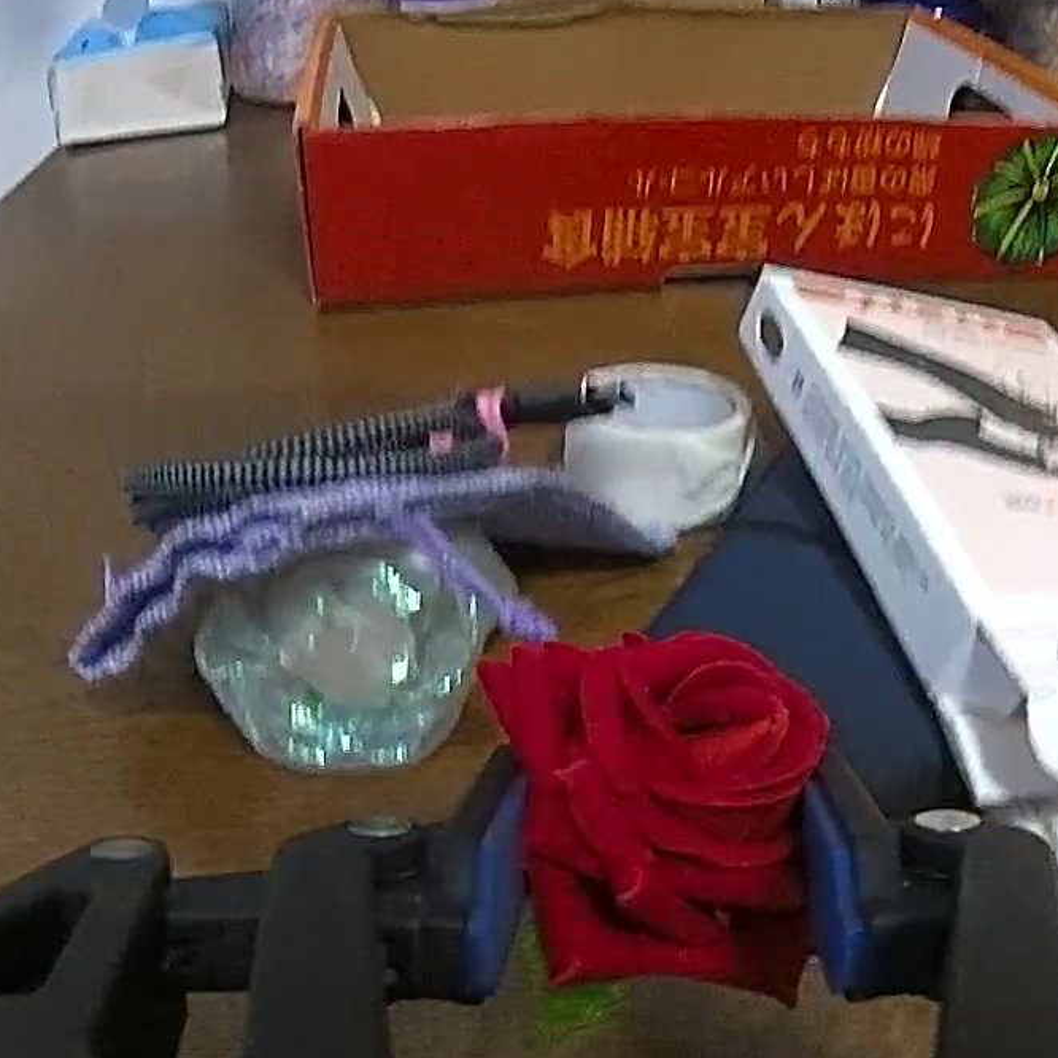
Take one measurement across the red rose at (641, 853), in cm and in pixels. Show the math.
Actual span: about 4.0 cm
Edges: (632, 974), (657, 641)
Span in the image = sqrt((657 - 632)^2 + (974 - 641)^2) = 334 px
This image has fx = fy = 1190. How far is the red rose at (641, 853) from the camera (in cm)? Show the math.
Depth = focal length * actual span / span in the image = 1190 * 4.0 / 334 = 14.3 cm
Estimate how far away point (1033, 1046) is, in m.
0.067
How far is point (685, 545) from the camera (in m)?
0.309
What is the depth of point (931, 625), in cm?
21.3
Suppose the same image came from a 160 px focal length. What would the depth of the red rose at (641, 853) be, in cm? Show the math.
Depth = focal length * actual span / span in the image = 160 * 4.0 / 334 = 1.9 cm
